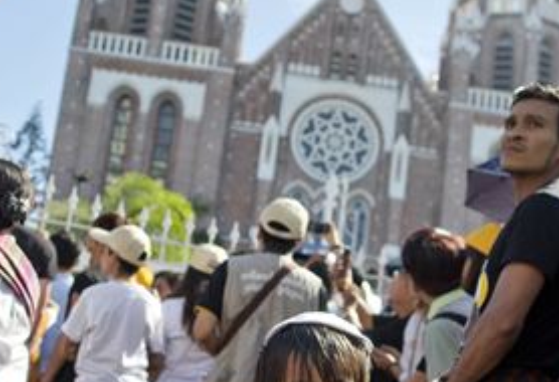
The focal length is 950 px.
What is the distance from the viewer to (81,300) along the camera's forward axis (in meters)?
4.97

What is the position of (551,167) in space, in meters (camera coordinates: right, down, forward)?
(0.88, -0.08, 3.04)

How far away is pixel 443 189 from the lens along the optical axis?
3695cm

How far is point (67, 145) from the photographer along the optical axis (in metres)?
36.4

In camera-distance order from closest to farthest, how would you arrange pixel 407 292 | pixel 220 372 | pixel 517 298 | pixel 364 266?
pixel 517 298
pixel 220 372
pixel 407 292
pixel 364 266

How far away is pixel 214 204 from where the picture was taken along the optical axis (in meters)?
36.0

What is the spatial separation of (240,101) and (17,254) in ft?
114

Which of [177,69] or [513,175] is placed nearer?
[513,175]

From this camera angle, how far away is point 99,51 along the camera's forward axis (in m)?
37.4

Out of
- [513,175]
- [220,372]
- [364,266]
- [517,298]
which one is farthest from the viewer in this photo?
[364,266]

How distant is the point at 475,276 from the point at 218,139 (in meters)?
32.2

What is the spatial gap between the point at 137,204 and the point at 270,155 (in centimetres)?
691

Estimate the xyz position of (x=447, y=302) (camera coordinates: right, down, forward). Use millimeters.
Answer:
(734, 487, 4099)

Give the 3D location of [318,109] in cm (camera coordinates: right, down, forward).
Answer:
(158, -320, 3800)

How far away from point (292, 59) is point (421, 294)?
3472 cm

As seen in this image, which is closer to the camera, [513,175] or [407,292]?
[513,175]

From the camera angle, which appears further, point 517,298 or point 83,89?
point 83,89

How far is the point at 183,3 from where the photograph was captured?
127ft

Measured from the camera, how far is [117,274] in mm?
5088

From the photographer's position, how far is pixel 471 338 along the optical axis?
266 cm

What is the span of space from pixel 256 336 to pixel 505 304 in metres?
1.89

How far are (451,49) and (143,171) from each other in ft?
45.3

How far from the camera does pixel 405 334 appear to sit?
5140 mm
